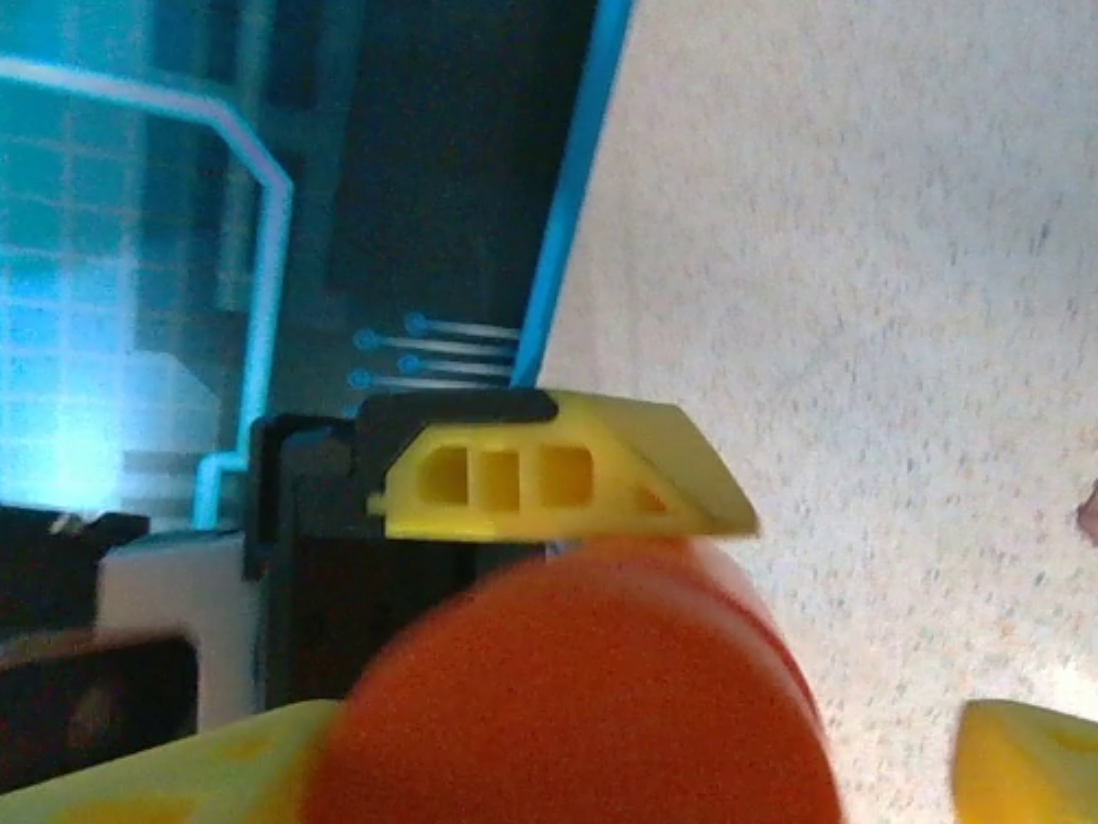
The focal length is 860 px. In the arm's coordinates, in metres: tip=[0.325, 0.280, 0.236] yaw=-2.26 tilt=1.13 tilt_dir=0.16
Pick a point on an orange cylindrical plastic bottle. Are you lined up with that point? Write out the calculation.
Orange cylindrical plastic bottle: at (581, 754)
Going straight down, the gripper lands at: (658, 743)
Error right in the picture ≈ 0.014 m (measured parallel to the ground, though from here the point appears left of the landing spot)
Error up in the picture ≈ 0.003 m
Picture right, in the arm's axes = (cos(yaw), sin(yaw)) = (cos(-2.26), sin(-2.26)) = (-0.636, -0.772)
Picture up, in the arm's axes = (-sin(yaw), cos(yaw)) = (0.772, -0.636)
Move = error right · picture right + error up · picture up = 0.014 · (-0.636, -0.772) + 0.003 · (0.772, -0.636) = (-0.007, -0.013) m
New position = tip + move = (0.325, 0.280) + (-0.007, -0.013) = (0.318, 0.267) m
Distance to move = √((-0.007)² + (-0.013)²) = 0.015 m
Lined up (within 0.02 m)? 0.015 < 0.02, so yes
